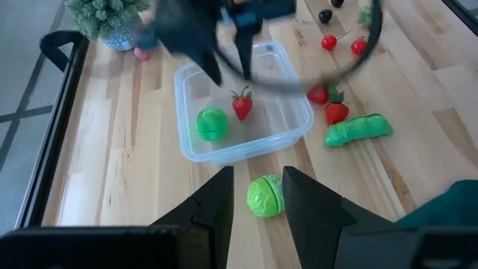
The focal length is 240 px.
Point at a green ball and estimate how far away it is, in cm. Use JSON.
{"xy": [263, 196], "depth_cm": 29.1}
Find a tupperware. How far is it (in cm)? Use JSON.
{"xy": [243, 119], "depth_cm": 38.4}
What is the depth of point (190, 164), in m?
0.369
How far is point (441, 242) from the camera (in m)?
0.036
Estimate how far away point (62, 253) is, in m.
0.036
